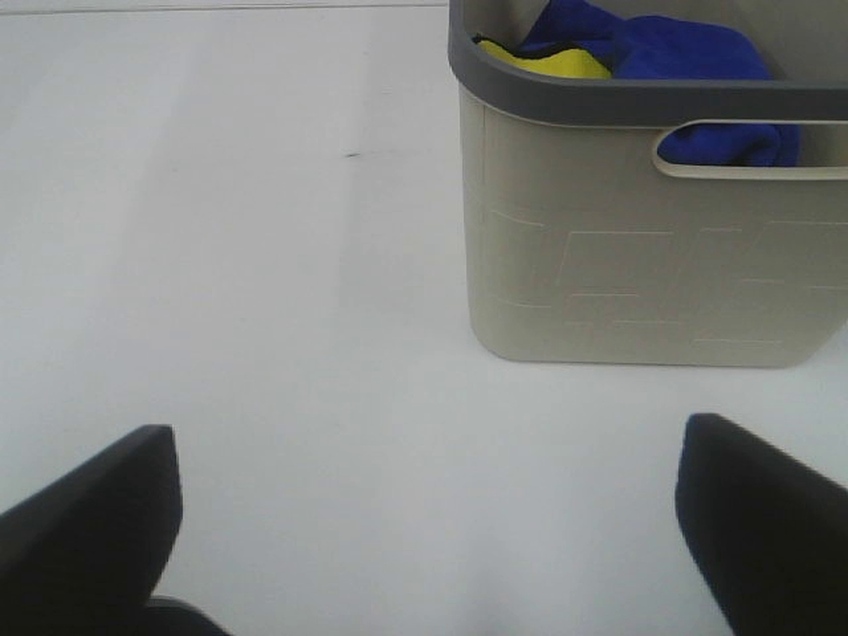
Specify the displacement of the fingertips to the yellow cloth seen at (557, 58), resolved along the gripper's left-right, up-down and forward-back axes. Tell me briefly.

103 mm right, 60 mm up and 402 mm forward.

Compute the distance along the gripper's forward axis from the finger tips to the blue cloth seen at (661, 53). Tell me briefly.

Still 375 mm.

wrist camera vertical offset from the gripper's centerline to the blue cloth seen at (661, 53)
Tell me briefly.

About 64 mm up.

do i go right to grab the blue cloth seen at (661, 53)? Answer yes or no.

yes

